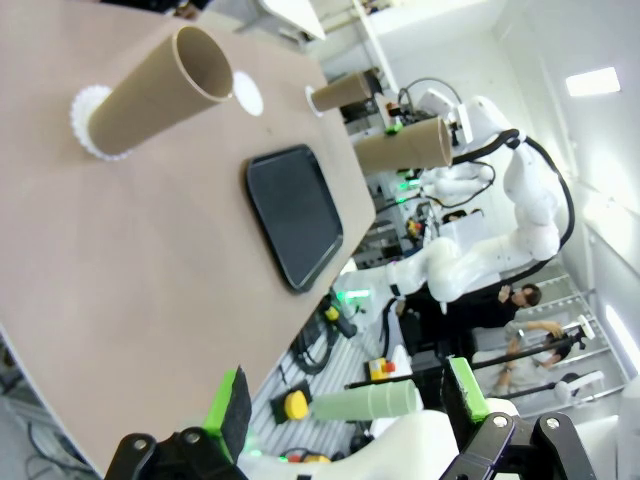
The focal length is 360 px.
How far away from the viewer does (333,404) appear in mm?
836

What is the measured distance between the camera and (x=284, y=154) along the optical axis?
746 millimetres

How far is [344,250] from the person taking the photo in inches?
36.57

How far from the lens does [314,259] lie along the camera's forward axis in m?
0.755

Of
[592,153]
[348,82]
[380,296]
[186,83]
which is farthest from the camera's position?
[592,153]

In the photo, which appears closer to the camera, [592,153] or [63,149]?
[63,149]

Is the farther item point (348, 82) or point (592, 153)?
point (592, 153)

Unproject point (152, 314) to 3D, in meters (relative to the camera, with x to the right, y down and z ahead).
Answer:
(-0.187, 0.077, 0.368)

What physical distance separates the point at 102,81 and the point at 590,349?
4058 mm

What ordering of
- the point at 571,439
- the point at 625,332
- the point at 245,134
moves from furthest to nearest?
1. the point at 625,332
2. the point at 245,134
3. the point at 571,439

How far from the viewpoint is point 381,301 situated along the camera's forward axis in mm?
1187

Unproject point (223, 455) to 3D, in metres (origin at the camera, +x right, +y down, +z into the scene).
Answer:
(-0.027, 0.057, 0.085)

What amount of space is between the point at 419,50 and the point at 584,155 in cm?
249.6

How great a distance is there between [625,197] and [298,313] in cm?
346.8

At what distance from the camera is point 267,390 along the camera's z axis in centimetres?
73.0

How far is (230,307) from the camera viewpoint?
0.489 metres

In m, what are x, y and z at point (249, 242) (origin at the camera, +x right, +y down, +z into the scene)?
(-0.116, -0.003, 0.571)

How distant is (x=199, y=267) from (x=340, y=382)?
73.2cm

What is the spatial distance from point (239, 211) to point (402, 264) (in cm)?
70.6

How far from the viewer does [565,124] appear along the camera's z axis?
3.281 meters

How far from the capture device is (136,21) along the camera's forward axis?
1.384 ft

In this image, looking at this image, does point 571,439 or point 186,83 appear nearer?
point 571,439

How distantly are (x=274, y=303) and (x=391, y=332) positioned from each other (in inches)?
38.51
